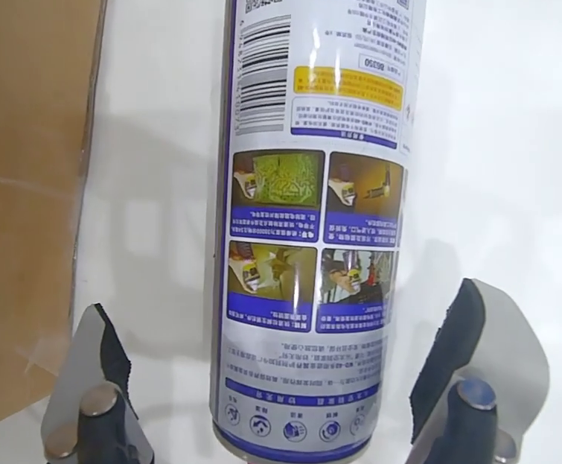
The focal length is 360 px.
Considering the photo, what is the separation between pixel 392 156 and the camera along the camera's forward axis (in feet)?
0.350

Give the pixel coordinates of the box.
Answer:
(18, 176)

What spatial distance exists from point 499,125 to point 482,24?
1.66 inches

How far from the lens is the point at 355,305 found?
10.6cm

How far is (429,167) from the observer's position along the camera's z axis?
0.507ft

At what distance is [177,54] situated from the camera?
182 mm

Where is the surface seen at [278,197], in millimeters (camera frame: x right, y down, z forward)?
(-1, -8, 104)

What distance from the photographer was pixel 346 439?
111 millimetres

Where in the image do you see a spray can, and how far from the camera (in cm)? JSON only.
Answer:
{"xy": [315, 176], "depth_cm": 10.1}

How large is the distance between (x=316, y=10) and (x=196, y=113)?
97mm

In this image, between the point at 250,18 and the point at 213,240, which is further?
the point at 213,240

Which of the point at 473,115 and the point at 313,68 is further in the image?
the point at 473,115

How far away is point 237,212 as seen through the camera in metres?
0.111

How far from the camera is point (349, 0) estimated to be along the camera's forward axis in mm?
97

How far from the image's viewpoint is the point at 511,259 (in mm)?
147

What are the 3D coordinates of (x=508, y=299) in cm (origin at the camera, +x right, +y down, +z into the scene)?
(5.7, 1.7, 8.6)

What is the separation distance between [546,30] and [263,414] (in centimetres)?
18.2

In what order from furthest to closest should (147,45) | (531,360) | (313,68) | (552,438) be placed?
(147,45)
(552,438)
(313,68)
(531,360)
